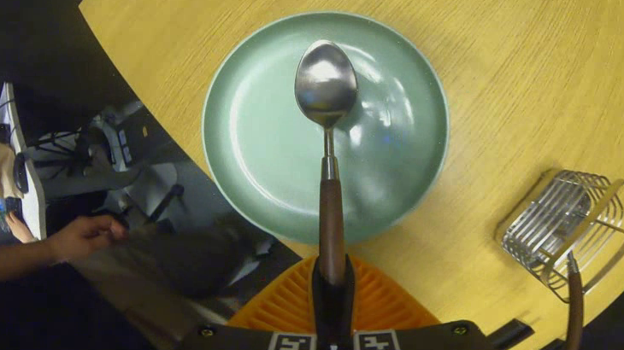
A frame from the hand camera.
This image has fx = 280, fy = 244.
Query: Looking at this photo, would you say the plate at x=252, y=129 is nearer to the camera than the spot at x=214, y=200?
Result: yes
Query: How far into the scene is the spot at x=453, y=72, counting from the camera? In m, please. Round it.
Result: 0.21m
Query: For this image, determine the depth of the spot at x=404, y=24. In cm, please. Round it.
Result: 21cm
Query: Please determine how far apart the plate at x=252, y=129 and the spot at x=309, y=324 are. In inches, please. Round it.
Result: 8in
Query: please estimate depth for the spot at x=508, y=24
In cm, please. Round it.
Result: 18cm
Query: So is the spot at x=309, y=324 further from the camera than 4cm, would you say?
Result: yes
